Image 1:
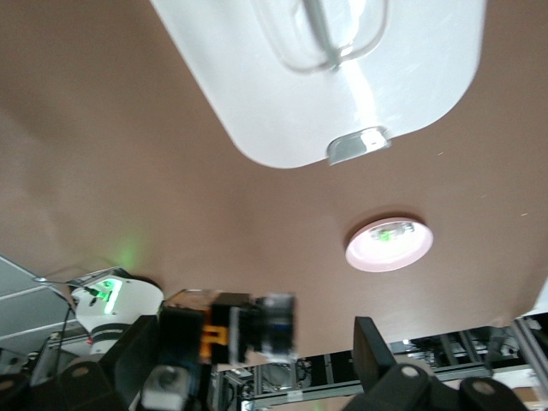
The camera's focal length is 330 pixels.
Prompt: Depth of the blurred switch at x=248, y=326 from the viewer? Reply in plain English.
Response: Somewhere near 16.1 centimetres.

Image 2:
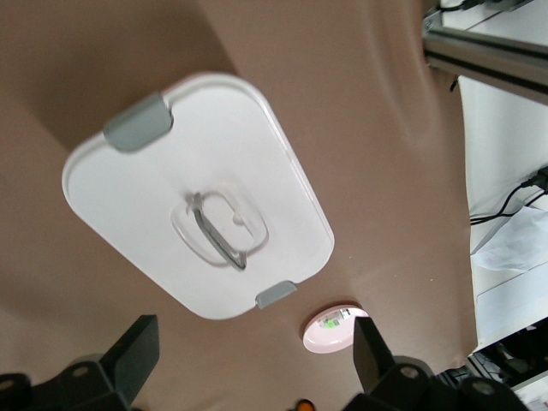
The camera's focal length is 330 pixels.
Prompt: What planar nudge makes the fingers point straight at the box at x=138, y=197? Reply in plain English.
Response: Just 14.0 centimetres left and 5.8 centimetres up.

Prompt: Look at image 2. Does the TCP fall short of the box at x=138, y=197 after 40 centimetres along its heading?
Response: no

